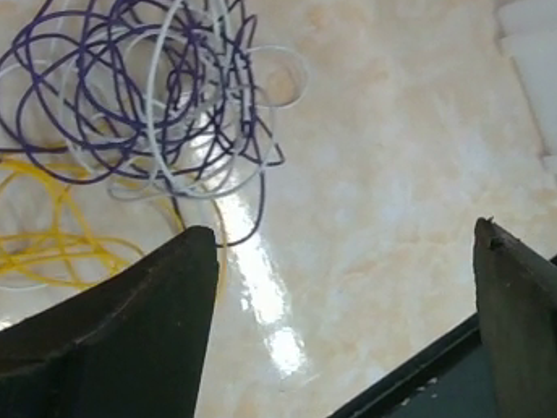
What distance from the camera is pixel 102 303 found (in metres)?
0.100

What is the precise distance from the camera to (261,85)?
0.335 m

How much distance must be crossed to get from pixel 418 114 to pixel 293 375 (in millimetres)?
170

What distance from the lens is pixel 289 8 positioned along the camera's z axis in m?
0.341

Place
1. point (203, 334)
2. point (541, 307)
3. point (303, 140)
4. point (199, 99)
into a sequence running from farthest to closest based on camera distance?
point (303, 140) → point (199, 99) → point (203, 334) → point (541, 307)

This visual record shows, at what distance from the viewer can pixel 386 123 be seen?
37.2cm

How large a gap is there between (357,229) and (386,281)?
37mm

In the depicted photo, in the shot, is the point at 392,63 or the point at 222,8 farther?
the point at 392,63

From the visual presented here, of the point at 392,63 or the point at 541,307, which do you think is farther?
the point at 392,63

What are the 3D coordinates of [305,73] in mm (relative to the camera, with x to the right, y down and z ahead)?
(15, -75, 347)

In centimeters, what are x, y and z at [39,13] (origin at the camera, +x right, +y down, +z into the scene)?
(-10.2, -8.4, 27.4)

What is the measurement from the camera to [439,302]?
39.3 centimetres

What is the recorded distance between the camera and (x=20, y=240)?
285mm

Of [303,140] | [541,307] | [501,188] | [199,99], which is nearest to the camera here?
[541,307]

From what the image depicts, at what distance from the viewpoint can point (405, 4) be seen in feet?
1.239

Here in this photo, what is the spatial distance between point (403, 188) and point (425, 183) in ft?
0.055

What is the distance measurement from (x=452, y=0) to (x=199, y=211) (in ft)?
0.710

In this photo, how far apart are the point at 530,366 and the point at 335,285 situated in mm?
259

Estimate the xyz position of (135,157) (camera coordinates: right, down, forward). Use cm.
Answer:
(-6.7, -2.4, 30.4)

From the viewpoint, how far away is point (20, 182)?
0.284 metres

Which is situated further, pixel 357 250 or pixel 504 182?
pixel 504 182

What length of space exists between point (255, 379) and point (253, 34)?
180mm

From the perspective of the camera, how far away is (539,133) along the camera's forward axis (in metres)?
0.432
